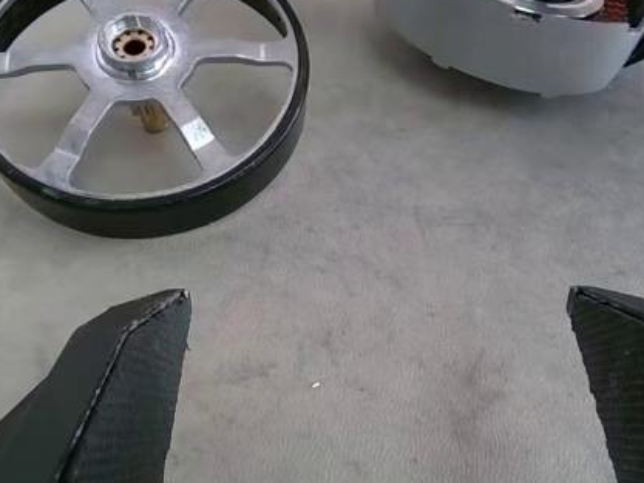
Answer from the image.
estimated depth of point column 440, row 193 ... 18 centimetres
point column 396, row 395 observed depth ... 13 centimetres
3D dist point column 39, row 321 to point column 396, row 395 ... 8 centimetres
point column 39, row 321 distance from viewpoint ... 13 centimetres
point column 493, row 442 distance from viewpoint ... 13 centimetres
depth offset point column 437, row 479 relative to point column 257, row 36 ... -8 centimetres
